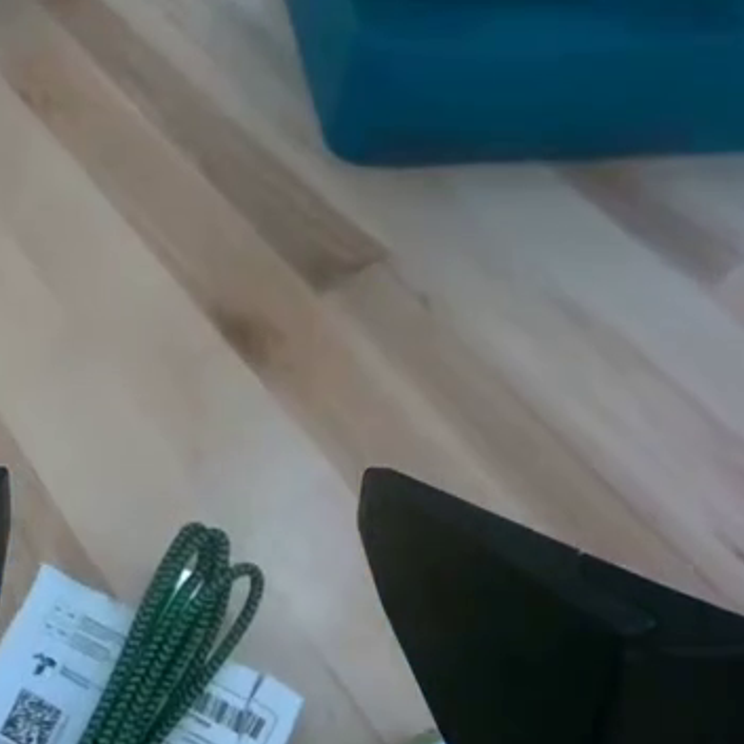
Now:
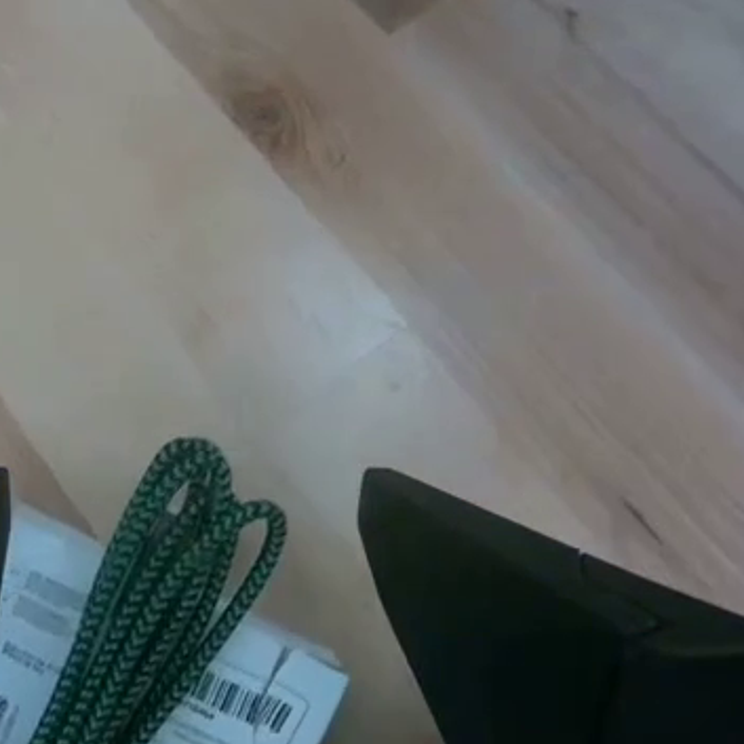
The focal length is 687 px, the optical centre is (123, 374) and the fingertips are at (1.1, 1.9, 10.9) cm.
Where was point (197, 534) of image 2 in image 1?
[206, 582]
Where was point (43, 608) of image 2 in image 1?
[92, 641]
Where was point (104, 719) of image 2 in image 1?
[133, 723]
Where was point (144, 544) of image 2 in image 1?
[168, 594]
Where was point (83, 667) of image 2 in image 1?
[120, 684]
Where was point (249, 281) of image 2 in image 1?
[232, 436]
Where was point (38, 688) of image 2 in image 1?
[85, 700]
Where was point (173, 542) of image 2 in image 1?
[188, 591]
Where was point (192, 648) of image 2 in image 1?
[199, 670]
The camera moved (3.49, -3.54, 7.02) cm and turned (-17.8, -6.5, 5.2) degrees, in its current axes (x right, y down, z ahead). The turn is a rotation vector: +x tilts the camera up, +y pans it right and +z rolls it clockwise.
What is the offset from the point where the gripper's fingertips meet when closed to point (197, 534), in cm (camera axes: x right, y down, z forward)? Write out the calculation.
Match in image 1: (206, 582)
Lens distortion: small
Corrected for the turn = (206, 582) rotated by (17.8, 6.5, -5.2) degrees = (291, 353)
Disparity in y = 353 - 534 = -181 px
Pixels from centre = 353 - 374 = -21 px
Depth = (focal length × move down - pixels from centre × move ahead) / disparity = (687 × (-3.54) - (-21) × 7.02) / (-181) = (-2431.98 - (-147.42)) / (-181) = -2284.56 / (-181) = 12.6 cm
Right of the camera = (x - centre x) × depth / focal length = (197 - 123) × 12.6 / 687 = 1.4 cm
Down from the camera = (y - centre y) × depth / focal length = (534 - 374) × 12.6 / 687 = 2.9 cm
Offset = (right, down, depth) - fingertips = (1.4, 2.9, 12.6) - (1.1, 1.9, 10.9) = (0.3, 1.0, 1.7) cm
Is that point where the fingertips would close? maybe
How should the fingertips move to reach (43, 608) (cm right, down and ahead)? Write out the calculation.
Match in image 1: (92, 641)
Lens distortion: small
Corrected for the turn = (92, 641) rotated by (17.8, 6.5, -5.2) degrees = (183, 414)
Disparity in y = 414 - 608 = -194 px
Pixels from centre = 414 - 374 = 40 px
Depth = (focal length × move down - pixels from centre × move ahead) / disparity = (687 × (-3.54) - 40 × 7.02) / (-194) = (-2431.98 - 280.8) / (-194) = -2712.78 / (-194) = 14.0 cm
Right of the camera = (x - centre x) × depth / focal length = (43 - 123) × 14.0 / 687 = -1.6 cm
Down from the camera = (y - centre y) × depth / focal length = (608 - 374) × 14.0 / 687 = 4.8 cm
Offset = (right, down, depth) - fingertips = (-1.6, 4.8, 14.0) - (1.1, 1.9, 10.9) = (-2.7, 2.9, 3.1) cm
Is that point where the fingertips would close? no
